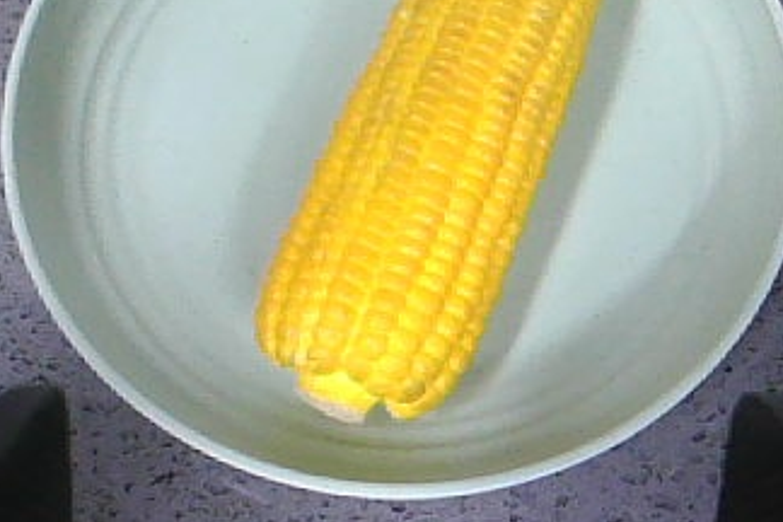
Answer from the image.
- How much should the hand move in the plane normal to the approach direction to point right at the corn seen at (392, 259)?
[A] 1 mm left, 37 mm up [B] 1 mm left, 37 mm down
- [B] 1 mm left, 37 mm down
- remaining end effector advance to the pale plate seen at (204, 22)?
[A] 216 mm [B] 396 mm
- [A] 216 mm
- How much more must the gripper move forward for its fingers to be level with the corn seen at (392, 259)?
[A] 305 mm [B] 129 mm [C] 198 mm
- [B] 129 mm
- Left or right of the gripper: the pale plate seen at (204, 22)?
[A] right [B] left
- [B] left
